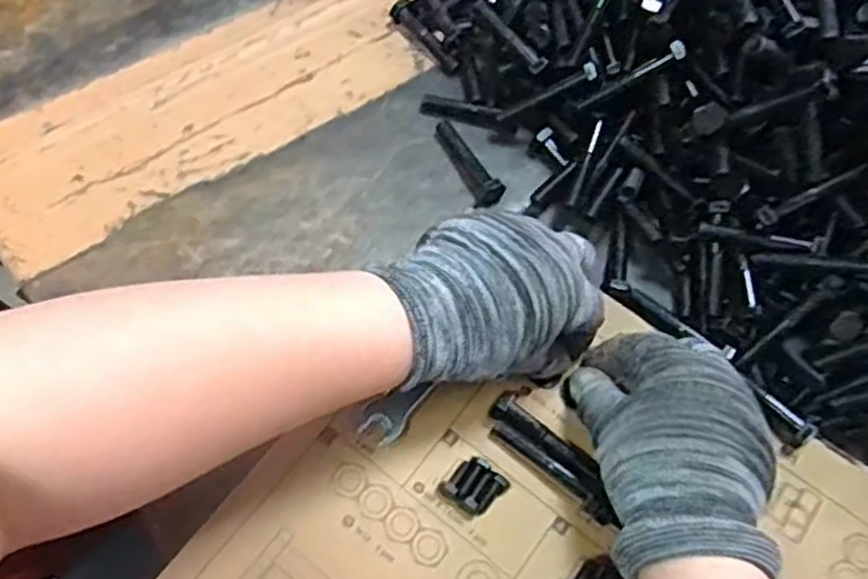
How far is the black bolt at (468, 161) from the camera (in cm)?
45.6
